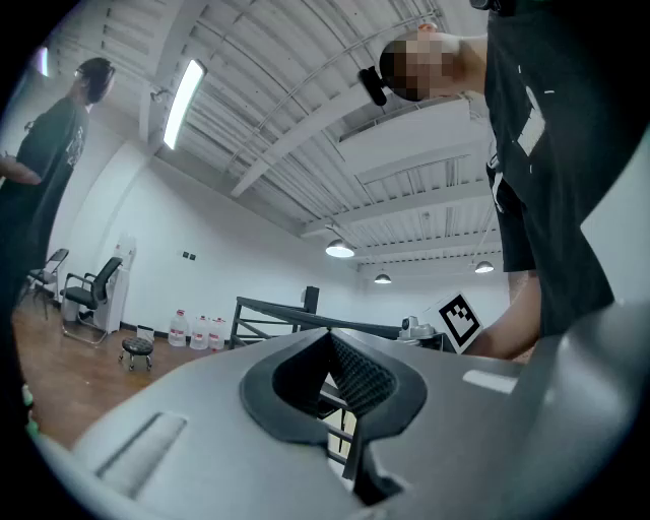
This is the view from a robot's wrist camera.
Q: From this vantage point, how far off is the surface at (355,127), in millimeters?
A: ~1402 mm.
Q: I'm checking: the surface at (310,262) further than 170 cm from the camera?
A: Yes.
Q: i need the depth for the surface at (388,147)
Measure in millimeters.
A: ~1307 mm.
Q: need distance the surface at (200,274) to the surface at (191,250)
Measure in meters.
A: ~0.398 m.
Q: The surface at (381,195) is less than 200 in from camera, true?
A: Yes.
